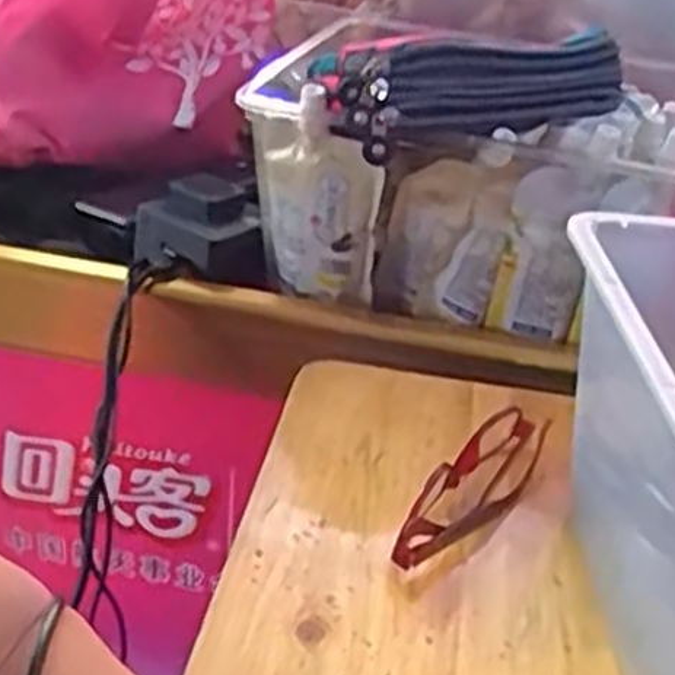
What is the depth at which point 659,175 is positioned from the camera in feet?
1.911

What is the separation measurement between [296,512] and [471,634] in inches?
4.21

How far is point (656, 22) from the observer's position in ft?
2.832

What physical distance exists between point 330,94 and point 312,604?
320mm

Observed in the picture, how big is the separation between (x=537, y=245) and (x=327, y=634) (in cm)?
30.5

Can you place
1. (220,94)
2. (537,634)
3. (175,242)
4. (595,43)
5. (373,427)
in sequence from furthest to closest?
(220,94)
(175,242)
(595,43)
(373,427)
(537,634)

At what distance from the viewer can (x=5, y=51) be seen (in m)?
0.827

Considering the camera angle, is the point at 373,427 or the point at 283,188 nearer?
the point at 373,427

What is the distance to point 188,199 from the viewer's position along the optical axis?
0.714 m

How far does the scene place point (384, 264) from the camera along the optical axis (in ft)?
2.318

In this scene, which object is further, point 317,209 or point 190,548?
point 190,548

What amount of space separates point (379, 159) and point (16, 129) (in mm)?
351

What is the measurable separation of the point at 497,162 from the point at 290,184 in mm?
134

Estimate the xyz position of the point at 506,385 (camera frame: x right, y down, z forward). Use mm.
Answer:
(99, 28, 604)

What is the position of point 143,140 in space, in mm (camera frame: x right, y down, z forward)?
(-154, -156, 836)

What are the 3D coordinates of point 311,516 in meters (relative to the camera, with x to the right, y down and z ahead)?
(-0.012, 0.084, 0.485)

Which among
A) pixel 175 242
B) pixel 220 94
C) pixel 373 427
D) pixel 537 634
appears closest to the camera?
pixel 537 634

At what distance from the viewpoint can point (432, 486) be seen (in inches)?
19.06

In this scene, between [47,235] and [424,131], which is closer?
[424,131]

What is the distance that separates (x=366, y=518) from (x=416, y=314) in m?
0.228

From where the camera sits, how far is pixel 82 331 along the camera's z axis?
0.704 metres

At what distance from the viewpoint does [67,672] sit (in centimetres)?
30.7

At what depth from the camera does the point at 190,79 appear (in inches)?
33.51
